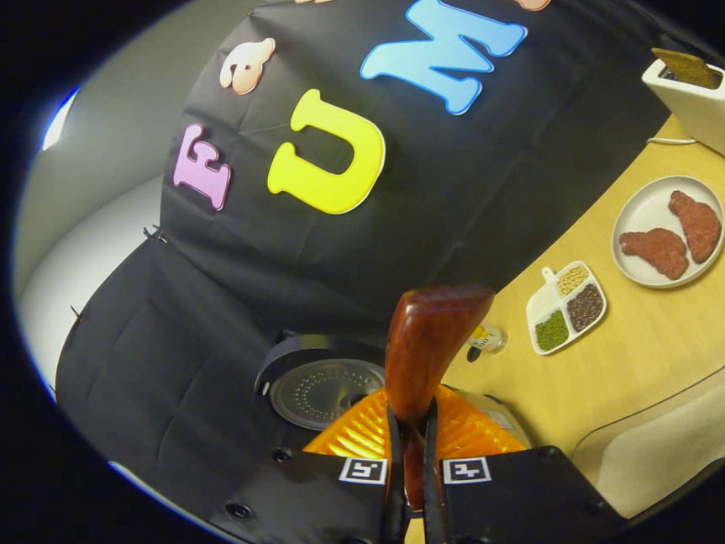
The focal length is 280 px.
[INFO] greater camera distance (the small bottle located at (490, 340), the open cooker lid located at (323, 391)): the small bottle
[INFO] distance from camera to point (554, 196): 0.523 metres
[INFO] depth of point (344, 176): 0.674 metres
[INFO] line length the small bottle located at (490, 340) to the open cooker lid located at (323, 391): 0.355 metres
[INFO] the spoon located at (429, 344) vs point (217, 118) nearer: the spoon located at (429, 344)
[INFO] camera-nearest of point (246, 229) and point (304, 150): point (304, 150)
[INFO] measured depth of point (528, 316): 0.467 metres
